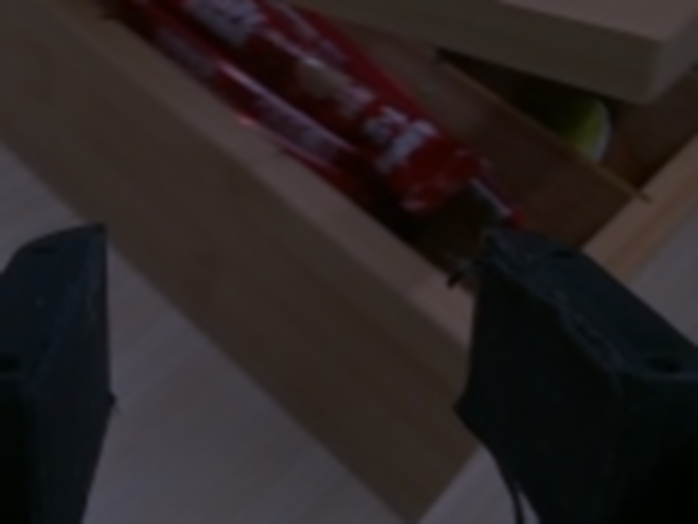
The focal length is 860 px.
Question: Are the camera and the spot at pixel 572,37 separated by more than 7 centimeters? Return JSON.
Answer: {"result": true}

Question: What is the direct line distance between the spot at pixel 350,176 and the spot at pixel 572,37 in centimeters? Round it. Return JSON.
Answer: {"result_cm": 8}

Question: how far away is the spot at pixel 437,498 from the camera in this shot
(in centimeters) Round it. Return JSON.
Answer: {"result_cm": 23}

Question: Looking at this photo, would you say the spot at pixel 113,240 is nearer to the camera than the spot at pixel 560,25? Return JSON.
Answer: {"result": false}

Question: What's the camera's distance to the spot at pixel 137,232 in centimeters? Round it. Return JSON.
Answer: {"result_cm": 26}

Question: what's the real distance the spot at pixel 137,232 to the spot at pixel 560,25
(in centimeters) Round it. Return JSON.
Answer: {"result_cm": 15}

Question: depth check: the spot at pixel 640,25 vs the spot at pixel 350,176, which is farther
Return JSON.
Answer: {"result": "spot at pixel 350,176"}

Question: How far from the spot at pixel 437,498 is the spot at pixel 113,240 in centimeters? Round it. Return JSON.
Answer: {"result_cm": 13}

